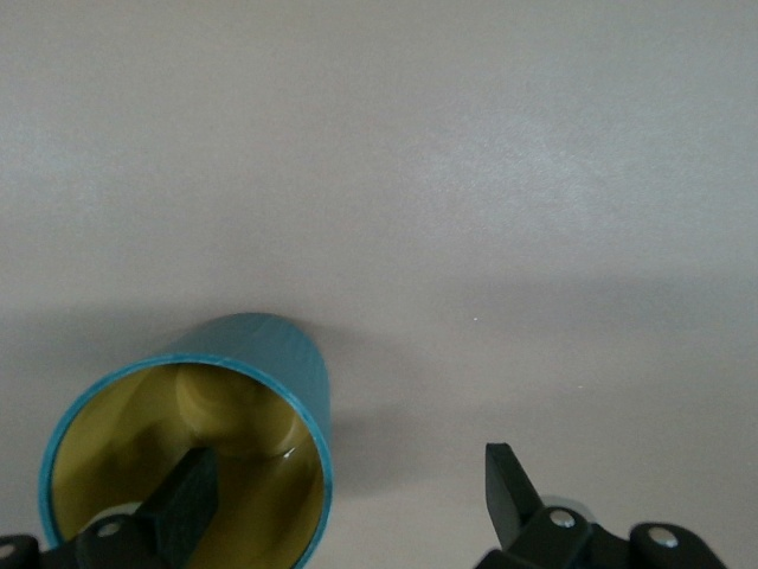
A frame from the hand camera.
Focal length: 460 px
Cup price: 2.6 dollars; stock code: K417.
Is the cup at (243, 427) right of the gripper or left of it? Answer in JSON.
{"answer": "left"}
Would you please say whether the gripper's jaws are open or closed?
Open, spread apart
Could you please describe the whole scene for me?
A cup with a blue outside and a yellow inside is at the lower left on a plain, light grey surface. Two black gripper fingers come in from the bottom edge, the left one reaching over or into the cup's opening. The rest of the surface is mostly bare, with soft shadows and a few tiny specks.
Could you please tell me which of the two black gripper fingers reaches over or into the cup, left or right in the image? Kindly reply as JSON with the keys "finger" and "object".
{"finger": "left", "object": "cup"}
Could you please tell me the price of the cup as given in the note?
The cup's price is 2.6 dollars.
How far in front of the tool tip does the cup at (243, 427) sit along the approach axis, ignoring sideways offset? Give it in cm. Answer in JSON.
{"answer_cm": 5.2}
